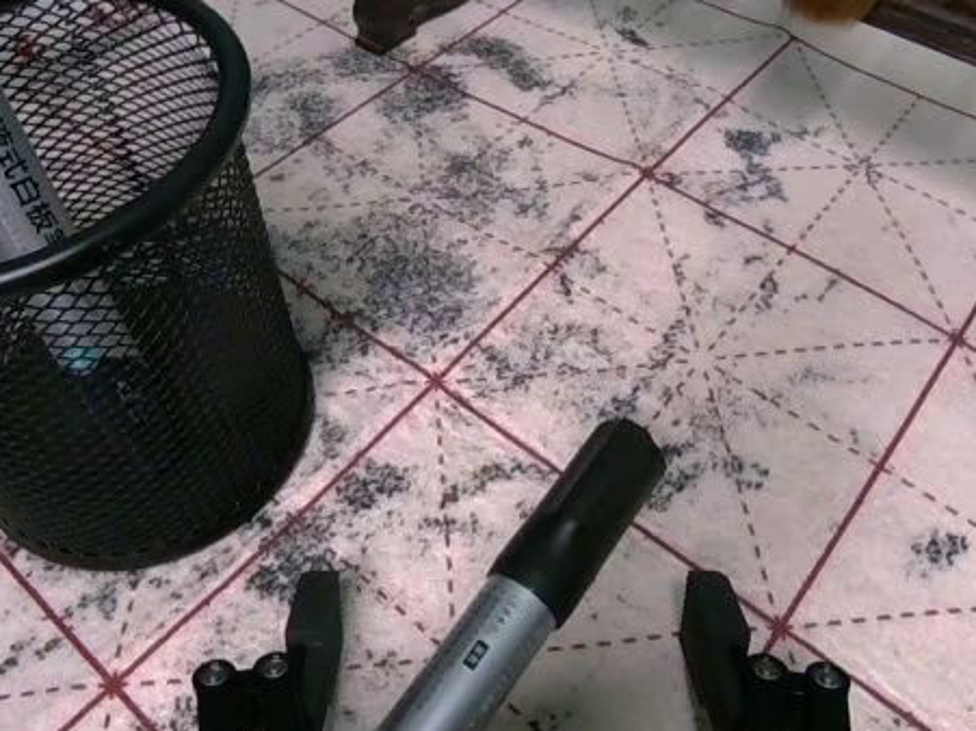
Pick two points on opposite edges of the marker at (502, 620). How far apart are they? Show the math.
Actual size: about 1.6 cm
Opposite edges: (474, 599), (539, 649)
Size in the image = sqrt((539 - 474)^2 + (649 - 599)^2) = 82 px
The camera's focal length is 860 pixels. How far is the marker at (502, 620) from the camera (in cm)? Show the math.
Depth = focal length * actual size / size in the image = 860 * 1.6 / 82 = 16.8 cm
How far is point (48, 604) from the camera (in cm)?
18.7
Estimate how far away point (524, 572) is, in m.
0.17
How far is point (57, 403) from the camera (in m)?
0.14
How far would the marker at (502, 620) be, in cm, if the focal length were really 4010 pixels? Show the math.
Depth = focal length * actual size / size in the image = 4010 * 1.6 / 82 = 78.2 cm
